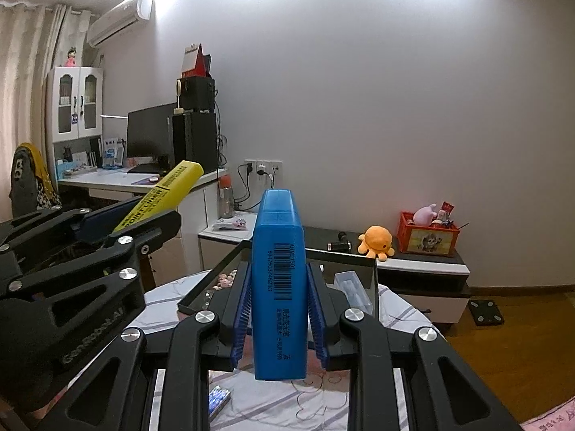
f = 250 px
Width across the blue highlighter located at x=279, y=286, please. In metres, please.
Approximately 0.024 metres.
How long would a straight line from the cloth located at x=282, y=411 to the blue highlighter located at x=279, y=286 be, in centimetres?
Approximately 22.2 centimetres.
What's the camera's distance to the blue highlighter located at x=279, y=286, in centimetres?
Approximately 10.3 centimetres.
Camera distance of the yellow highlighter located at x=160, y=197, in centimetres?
Approximately 14.5 centimetres.
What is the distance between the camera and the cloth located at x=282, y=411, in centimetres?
Approximately 20.9 centimetres.
